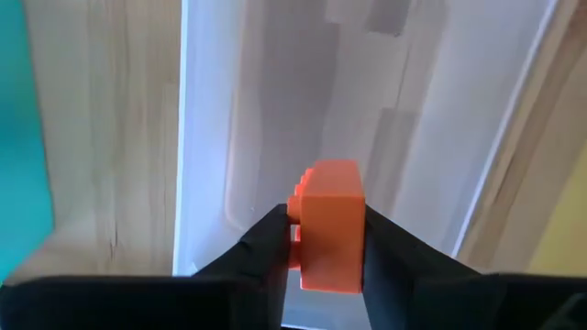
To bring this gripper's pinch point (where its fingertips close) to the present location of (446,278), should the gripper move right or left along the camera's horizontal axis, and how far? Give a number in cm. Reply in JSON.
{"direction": "right", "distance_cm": 2.0}

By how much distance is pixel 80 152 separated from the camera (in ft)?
0.637

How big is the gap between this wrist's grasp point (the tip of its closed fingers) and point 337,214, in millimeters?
26

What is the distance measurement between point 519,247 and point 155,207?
0.858ft

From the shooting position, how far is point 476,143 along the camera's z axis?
0.185 meters

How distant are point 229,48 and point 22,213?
0.164 metres

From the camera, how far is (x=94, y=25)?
0.558 ft

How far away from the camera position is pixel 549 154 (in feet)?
0.619

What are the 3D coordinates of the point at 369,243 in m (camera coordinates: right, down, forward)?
(0.020, 0.021, 0.081)

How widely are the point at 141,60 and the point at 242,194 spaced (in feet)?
0.339

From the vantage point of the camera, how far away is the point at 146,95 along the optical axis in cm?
18.3

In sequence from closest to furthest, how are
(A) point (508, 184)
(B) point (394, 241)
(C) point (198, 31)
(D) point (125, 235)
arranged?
(B) point (394, 241) < (C) point (198, 31) < (A) point (508, 184) < (D) point (125, 235)

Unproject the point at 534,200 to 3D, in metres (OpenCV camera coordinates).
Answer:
(0.162, 0.022, 0.199)

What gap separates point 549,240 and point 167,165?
272 mm

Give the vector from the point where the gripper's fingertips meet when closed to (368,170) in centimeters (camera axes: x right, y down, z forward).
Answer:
(3.7, -1.8, 8.2)

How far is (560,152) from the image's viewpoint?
0.188 m

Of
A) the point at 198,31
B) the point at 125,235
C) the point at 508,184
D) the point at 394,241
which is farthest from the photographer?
the point at 125,235

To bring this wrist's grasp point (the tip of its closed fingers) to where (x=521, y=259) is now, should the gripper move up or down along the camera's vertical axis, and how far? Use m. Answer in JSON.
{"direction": "down", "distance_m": 0.048}

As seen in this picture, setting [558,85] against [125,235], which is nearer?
[558,85]

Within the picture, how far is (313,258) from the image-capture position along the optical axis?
8.8cm

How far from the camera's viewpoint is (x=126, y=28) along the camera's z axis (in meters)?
0.171

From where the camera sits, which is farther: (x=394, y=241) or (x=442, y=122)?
(x=442, y=122)

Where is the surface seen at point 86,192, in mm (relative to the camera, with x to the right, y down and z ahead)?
(-145, 17, 204)

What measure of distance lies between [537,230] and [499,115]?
93 mm

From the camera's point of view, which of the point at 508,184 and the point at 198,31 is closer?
the point at 198,31

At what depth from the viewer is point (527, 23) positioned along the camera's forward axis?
0.163m
